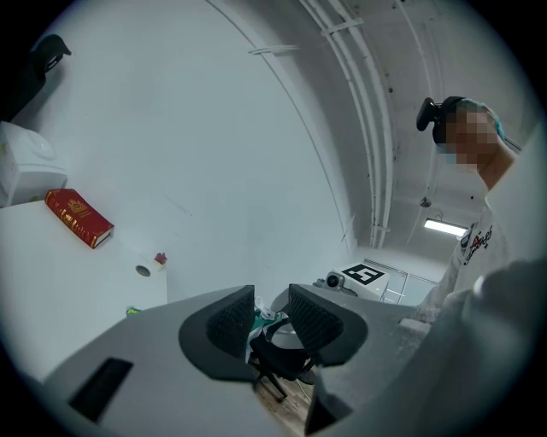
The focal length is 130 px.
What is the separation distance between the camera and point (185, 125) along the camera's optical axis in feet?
1.513

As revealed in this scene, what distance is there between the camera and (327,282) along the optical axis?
18.0 cm

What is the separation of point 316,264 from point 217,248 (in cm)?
135.2

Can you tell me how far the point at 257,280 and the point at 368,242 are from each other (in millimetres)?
3378

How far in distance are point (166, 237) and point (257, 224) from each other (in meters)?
0.534

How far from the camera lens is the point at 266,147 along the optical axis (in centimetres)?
78.4

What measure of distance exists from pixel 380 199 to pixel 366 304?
2480 mm

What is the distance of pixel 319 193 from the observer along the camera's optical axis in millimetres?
1315

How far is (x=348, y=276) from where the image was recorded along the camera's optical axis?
0.171m

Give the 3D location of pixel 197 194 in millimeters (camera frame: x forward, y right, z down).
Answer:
(576, -372, -126)

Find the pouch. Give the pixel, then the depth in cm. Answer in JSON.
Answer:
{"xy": [259, 322], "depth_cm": 9.9}

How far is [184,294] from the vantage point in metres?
0.588

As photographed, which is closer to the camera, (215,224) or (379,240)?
(215,224)

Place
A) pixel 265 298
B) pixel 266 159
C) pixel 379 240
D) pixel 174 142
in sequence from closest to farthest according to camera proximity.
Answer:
pixel 174 142, pixel 266 159, pixel 265 298, pixel 379 240

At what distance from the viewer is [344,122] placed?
146.6 cm

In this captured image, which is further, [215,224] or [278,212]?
[278,212]

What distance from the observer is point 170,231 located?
0.517m

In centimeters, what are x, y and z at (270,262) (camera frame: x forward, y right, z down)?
(100.7, -2.4, 34.4)
